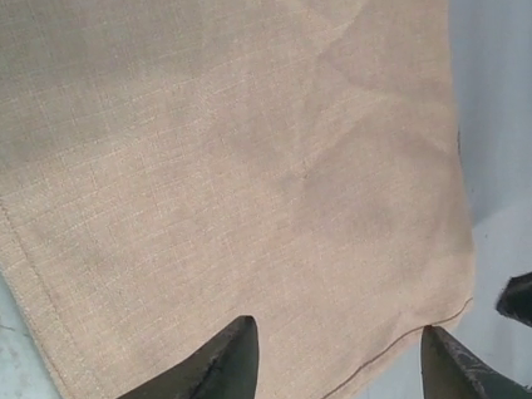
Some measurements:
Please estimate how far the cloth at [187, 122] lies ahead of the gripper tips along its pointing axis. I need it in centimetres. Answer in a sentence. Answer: The forward distance from the fingertips along the gripper's pointing direction to the cloth is 10.5 centimeters.
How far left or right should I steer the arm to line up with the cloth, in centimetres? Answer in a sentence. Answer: In the left-right direction, the cloth is displaced from the claw by 6.2 centimeters left.
